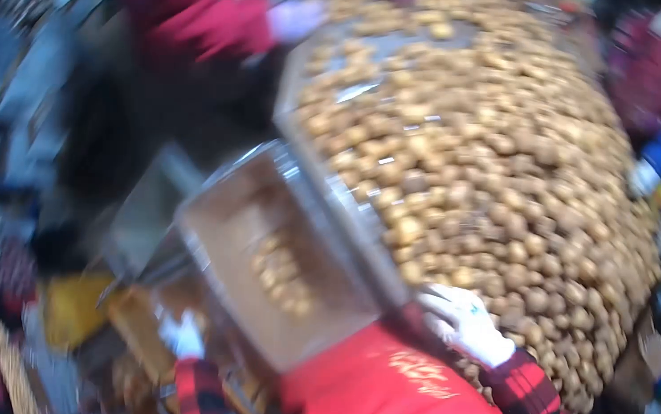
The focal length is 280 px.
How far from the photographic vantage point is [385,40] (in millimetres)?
580

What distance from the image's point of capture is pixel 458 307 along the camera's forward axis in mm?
370

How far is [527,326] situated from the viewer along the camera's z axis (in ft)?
1.346

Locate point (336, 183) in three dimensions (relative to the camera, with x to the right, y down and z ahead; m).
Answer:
(0.010, -0.042, 0.502)

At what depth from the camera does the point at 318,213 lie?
0.512 meters

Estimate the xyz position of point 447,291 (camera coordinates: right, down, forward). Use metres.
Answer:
(0.185, 0.133, 0.392)

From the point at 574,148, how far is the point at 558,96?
0.157 meters

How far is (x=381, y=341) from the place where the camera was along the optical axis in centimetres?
43.0

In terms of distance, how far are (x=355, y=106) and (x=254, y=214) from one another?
1.331 feet

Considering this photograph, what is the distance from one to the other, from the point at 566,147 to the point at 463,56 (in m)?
0.332

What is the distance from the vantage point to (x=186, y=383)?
0.363m

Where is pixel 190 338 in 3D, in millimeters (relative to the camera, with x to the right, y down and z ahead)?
(-283, 253, 447)

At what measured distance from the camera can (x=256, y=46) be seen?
45.1 centimetres

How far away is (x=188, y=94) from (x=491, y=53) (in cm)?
105.3

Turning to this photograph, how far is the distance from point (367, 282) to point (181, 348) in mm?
400

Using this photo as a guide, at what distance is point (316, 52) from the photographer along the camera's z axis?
0.554 metres

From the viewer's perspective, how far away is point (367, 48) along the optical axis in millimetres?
571
